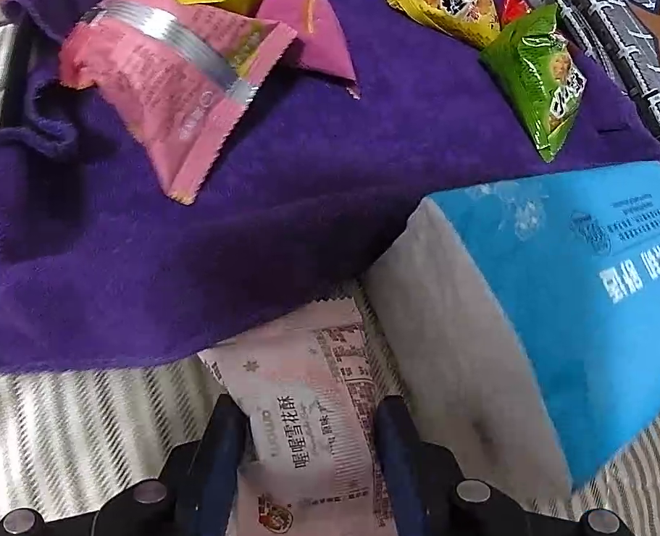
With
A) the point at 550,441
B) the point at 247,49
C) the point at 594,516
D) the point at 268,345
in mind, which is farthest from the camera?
the point at 247,49

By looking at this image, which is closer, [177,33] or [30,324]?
[30,324]

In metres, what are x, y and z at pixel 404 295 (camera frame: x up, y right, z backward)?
(-0.009, 0.023, -0.136)

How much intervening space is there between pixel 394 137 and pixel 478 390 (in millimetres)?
125

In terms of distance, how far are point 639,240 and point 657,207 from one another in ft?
0.10

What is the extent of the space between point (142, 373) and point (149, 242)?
0.150ft

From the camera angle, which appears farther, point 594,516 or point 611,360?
point 611,360

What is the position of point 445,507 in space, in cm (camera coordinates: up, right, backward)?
(-4.3, 2.1, -7.0)

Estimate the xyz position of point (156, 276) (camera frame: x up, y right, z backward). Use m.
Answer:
(-0.002, -0.045, -0.110)

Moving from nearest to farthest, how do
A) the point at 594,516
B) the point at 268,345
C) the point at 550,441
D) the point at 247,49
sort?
1. the point at 594,516
2. the point at 550,441
3. the point at 268,345
4. the point at 247,49

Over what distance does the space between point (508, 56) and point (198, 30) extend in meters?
0.17

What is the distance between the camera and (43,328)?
10.5 cm

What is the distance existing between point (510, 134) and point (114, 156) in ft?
0.64

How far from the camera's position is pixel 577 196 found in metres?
0.12

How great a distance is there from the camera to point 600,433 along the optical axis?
0.09 metres

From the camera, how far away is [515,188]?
12.0 cm

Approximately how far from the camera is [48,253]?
0.11 meters

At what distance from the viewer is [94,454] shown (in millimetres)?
111

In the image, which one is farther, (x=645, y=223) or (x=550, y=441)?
(x=645, y=223)

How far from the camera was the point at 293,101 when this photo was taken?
0.625 ft

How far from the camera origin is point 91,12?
0.14 metres

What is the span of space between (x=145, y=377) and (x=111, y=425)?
0.02 m

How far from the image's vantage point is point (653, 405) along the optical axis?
98mm
